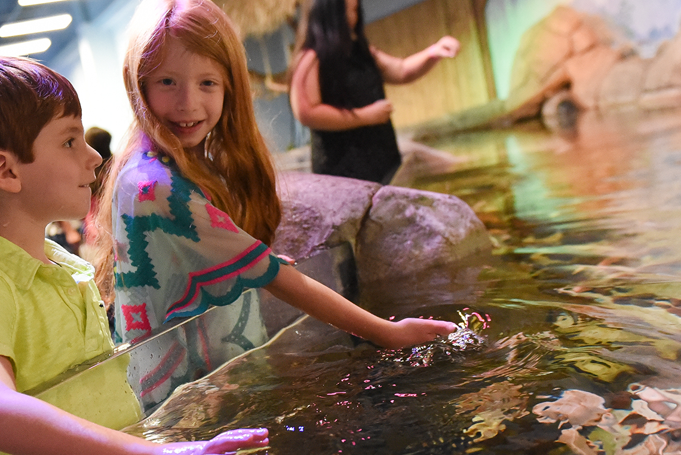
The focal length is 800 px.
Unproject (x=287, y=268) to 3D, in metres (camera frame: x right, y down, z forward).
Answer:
(-0.11, 0.08, 1.60)

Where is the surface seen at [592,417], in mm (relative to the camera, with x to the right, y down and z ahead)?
(327, 249, 1071)

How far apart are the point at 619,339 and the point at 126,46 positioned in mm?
1112

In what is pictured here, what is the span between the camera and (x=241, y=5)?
9.73m

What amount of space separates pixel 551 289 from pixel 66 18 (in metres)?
14.8

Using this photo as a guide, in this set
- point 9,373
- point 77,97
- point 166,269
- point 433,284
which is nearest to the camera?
point 9,373

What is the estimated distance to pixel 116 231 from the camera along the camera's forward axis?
1.72 m

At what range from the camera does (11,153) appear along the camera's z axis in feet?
3.97

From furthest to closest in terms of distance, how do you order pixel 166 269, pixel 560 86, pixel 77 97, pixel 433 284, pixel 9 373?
pixel 560 86
pixel 433 284
pixel 166 269
pixel 77 97
pixel 9 373

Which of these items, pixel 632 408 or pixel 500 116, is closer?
pixel 632 408

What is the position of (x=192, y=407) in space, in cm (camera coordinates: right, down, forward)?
(-25, 31, 135)

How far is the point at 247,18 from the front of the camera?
9744 millimetres

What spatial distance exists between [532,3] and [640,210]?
5.67 m

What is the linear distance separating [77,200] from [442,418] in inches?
26.6

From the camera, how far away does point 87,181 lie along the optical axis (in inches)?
50.9

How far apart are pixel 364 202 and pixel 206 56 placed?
1.30 meters

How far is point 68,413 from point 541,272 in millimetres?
1578

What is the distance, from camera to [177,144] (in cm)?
164

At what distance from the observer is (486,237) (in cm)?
294

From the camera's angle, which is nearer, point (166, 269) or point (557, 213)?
point (166, 269)

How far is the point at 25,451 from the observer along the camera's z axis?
36.2 inches

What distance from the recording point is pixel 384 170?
3.80m

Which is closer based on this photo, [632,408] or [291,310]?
[632,408]
